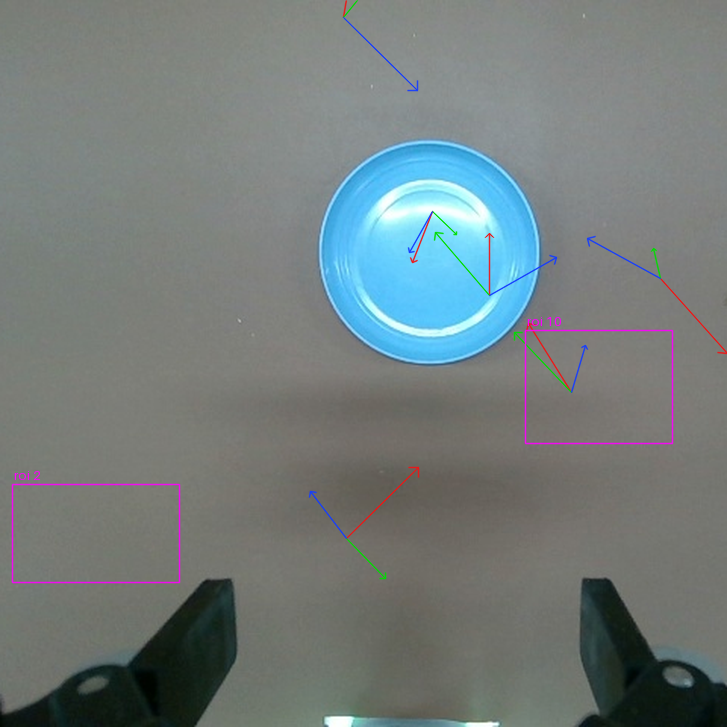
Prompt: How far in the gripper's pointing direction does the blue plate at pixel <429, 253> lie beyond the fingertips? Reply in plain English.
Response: In the gripper's forward direction, the gap from the tips to the blue plate at pixel <429, 253> measures 39.3 cm.

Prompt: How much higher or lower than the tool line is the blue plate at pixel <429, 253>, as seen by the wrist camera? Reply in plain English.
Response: In the gripper's frame, the blue plate at pixel <429, 253> sits relative to its pointing line, up or down, at 13.6 cm up.

